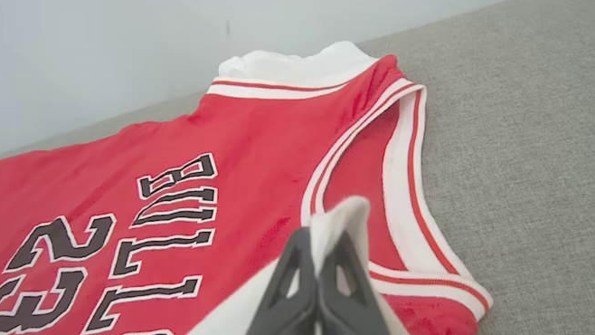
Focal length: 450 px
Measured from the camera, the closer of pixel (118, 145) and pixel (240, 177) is pixel (240, 177).
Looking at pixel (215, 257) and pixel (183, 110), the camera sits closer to pixel (215, 257).
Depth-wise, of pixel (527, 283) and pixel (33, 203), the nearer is pixel (527, 283).
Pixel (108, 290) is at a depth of 0.253 metres.
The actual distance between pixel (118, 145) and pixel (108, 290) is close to 0.166 metres.
